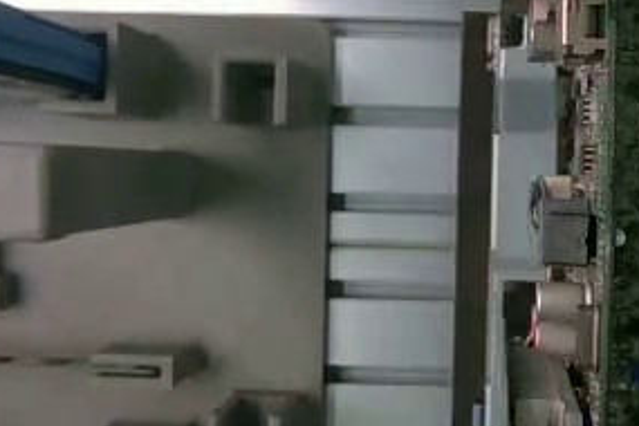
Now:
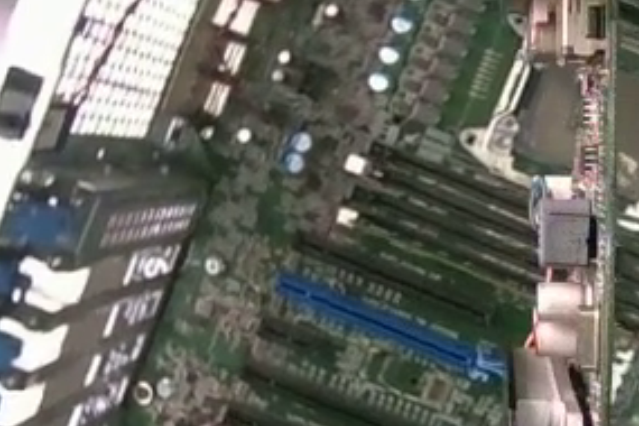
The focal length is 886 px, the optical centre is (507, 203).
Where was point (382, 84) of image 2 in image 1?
out of view
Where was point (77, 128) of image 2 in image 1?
hidden
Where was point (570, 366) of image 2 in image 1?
on the gripper
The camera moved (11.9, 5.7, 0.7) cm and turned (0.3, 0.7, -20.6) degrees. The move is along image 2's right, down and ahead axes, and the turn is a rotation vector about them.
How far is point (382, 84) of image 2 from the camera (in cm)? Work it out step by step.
Match in image 1: out of view, so can't triangulate
Depth by eye ~ 37.1 cm
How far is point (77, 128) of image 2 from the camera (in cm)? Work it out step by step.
Match in image 1: hidden, so can't triangulate
Depth by eye ~ 28.7 cm
